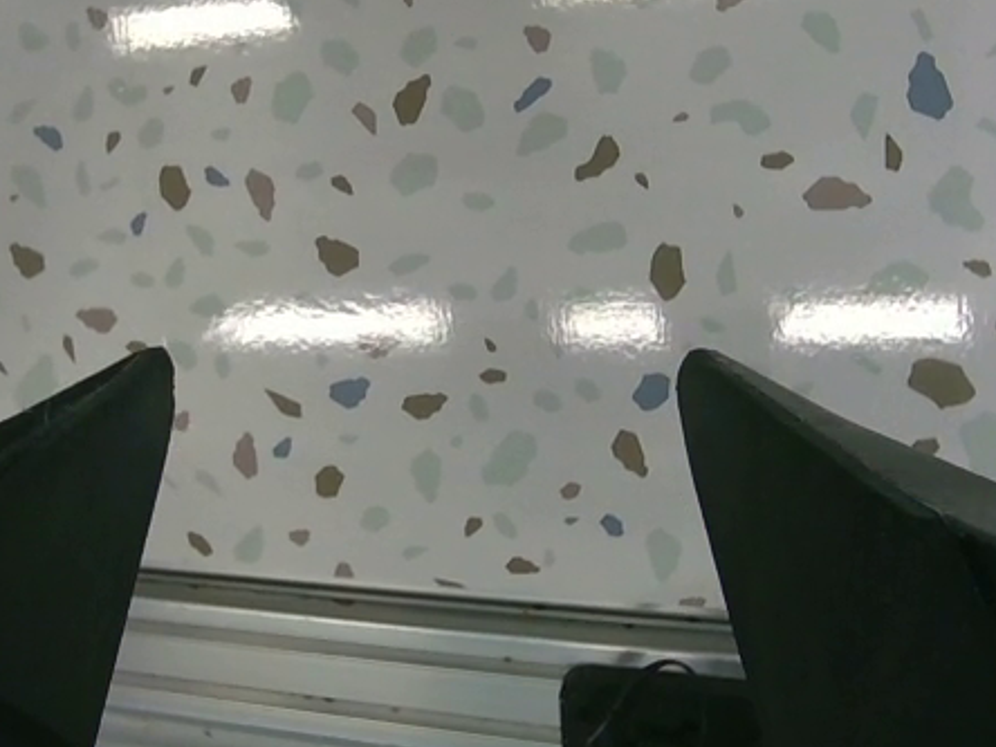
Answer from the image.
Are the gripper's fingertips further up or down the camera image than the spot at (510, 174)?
down
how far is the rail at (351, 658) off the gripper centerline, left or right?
left: 3.5 centimetres
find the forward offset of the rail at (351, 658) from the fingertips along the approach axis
approx. 3.2 centimetres
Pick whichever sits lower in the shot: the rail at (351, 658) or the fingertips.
the rail at (351, 658)
